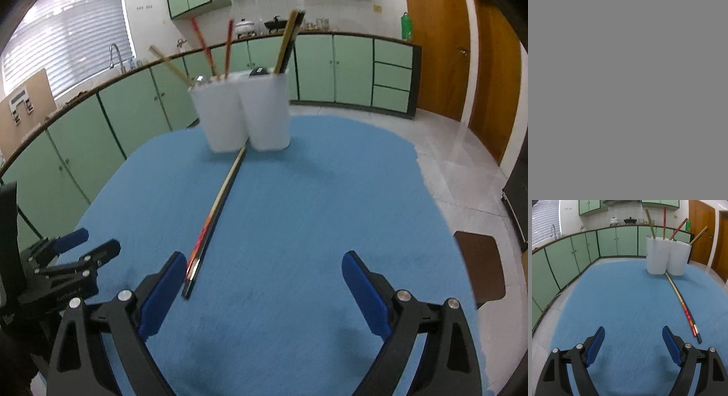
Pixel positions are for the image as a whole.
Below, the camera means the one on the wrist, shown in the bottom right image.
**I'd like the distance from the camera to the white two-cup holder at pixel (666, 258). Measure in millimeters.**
256 millimeters or so.

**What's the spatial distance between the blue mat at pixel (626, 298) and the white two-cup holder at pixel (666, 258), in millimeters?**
Close to 180 millimeters.

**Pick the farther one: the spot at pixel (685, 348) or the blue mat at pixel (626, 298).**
The blue mat at pixel (626, 298), by depth.

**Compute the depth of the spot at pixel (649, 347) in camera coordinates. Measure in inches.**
It's 5 inches away.

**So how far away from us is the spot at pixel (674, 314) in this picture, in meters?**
Approximately 0.17 meters.

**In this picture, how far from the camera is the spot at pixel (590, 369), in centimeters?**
I'd say 10 centimeters.

